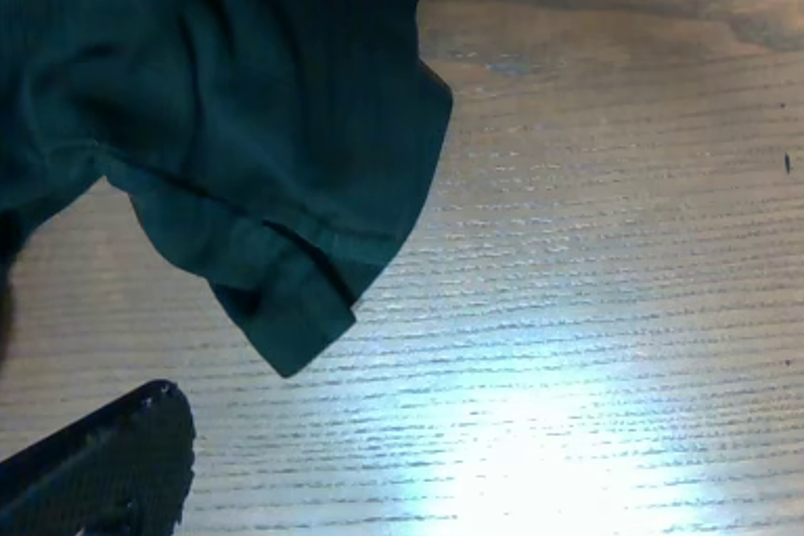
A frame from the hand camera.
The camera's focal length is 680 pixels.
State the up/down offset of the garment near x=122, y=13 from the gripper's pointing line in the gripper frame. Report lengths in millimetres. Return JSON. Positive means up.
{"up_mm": 31}

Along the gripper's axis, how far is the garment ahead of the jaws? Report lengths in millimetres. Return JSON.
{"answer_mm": 108}

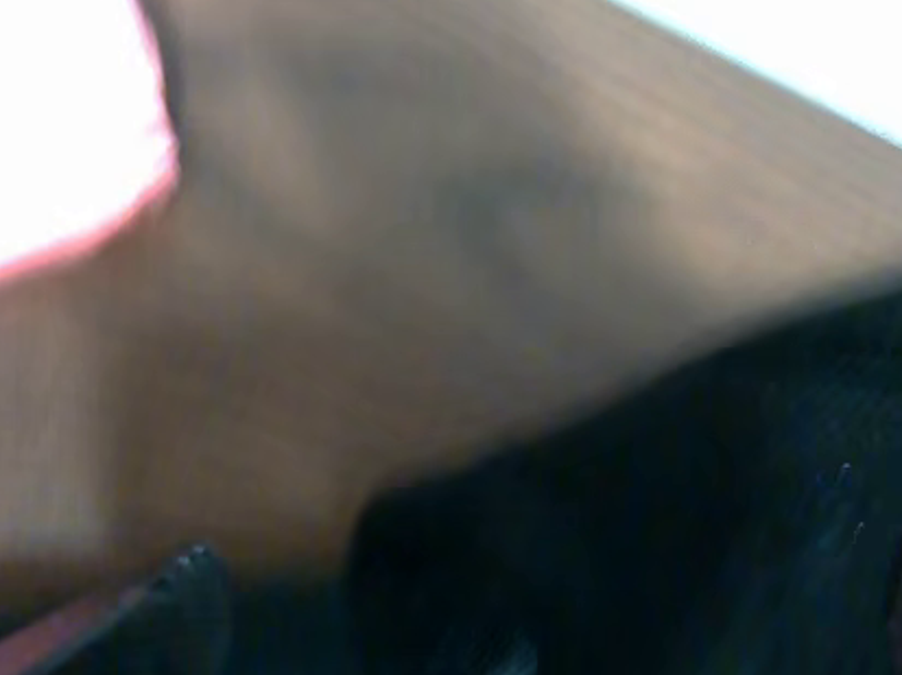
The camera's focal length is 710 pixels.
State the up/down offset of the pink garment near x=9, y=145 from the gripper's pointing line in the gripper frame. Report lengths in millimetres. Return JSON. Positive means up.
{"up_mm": 42}

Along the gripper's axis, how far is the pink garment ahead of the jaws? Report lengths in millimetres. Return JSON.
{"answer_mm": 73}

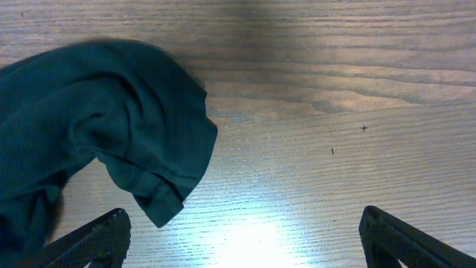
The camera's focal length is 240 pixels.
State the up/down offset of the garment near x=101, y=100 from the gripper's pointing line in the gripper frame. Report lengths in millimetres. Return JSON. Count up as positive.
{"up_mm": 14}

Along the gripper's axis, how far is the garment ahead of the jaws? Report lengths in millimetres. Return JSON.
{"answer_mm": 107}

